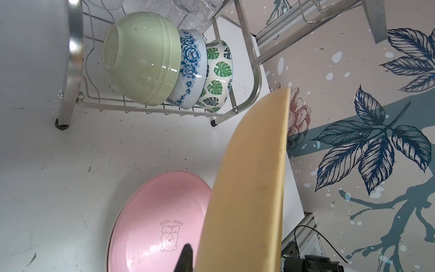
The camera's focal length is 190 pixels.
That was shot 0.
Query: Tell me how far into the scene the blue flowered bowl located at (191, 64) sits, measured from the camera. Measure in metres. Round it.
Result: 0.26 m.
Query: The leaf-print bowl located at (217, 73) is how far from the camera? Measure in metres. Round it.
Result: It's 0.30 m away.
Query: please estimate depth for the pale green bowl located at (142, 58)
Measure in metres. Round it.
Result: 0.22 m, roughly.
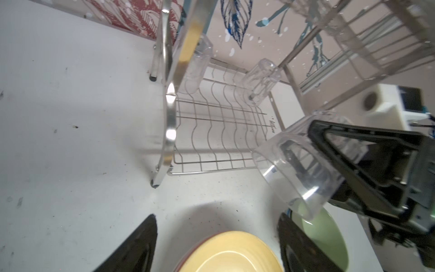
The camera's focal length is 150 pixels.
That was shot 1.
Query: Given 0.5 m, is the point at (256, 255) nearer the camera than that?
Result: yes
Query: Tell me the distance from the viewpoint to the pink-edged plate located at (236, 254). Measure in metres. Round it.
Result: Approximately 0.24 m.
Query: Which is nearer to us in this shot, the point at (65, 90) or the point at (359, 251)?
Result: The point at (65, 90), by the look of it.
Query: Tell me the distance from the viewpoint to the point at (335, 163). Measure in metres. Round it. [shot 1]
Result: Its depth is about 0.13 m.
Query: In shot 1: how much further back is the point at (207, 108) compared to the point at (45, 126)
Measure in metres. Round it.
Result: 0.17 m more distance.
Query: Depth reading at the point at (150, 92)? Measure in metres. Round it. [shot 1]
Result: Around 0.35 m.
